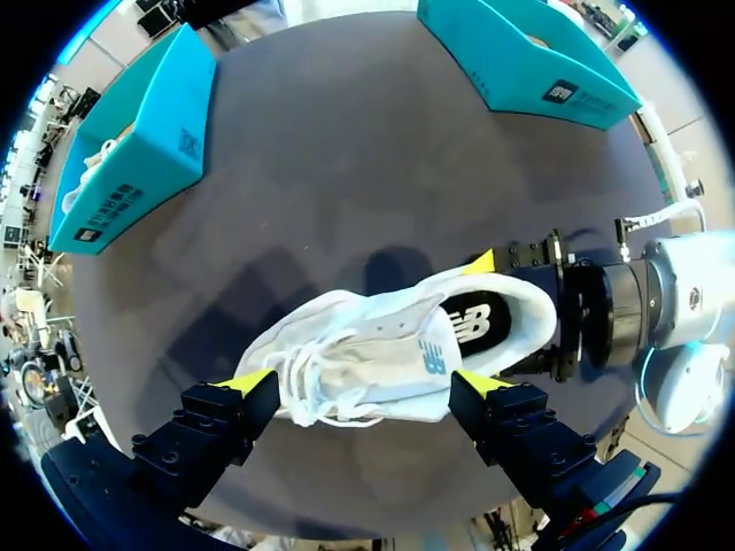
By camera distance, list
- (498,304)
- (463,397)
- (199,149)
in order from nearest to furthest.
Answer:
(463,397) → (498,304) → (199,149)

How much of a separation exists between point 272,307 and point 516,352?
24.0cm

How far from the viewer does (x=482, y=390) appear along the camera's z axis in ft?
0.26

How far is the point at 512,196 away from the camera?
0.25 meters

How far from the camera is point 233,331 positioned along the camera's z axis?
253 millimetres

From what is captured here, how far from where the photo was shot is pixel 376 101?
0.25m

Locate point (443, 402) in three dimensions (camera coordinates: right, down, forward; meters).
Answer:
(0.052, 0.080, 0.141)

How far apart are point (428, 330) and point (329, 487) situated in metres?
0.29

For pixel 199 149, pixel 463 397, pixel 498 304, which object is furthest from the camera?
pixel 199 149

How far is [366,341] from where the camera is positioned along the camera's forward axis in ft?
0.51

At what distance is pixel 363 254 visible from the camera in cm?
25.0

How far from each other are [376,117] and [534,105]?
0.24 m

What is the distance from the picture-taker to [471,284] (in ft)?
0.55

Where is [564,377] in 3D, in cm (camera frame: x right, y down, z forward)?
(17.0, 8.2, 14.3)

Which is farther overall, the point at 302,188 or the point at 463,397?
the point at 302,188

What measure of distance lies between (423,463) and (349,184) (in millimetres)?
356

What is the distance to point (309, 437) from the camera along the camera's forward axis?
249 millimetres

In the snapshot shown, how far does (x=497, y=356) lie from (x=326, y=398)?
0.14m

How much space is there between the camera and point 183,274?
255mm

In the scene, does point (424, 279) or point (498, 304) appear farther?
point (424, 279)

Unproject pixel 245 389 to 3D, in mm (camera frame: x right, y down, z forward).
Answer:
(-47, 43, 80)

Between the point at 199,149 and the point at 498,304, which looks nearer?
the point at 498,304

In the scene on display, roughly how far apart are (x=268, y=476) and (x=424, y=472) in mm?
226
